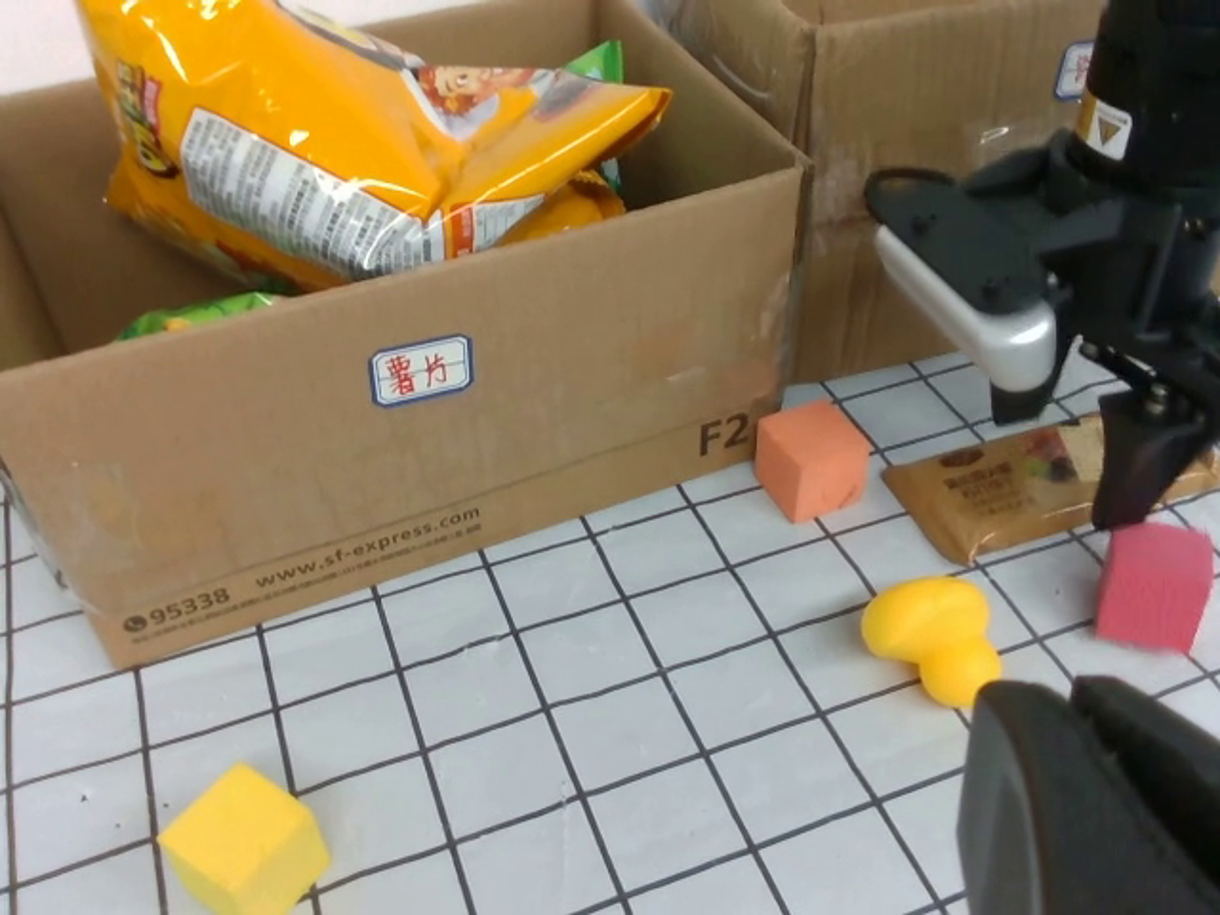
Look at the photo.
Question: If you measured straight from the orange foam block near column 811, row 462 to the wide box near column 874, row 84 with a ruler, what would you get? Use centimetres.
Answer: about 15.7 cm

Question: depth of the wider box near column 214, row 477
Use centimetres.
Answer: about 40.2 cm

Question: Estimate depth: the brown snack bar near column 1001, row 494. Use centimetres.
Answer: about 50.4 cm

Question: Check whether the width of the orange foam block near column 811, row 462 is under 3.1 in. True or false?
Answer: true

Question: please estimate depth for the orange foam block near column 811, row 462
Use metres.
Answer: about 0.499 m

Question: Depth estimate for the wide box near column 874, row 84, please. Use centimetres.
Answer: about 47.0 cm

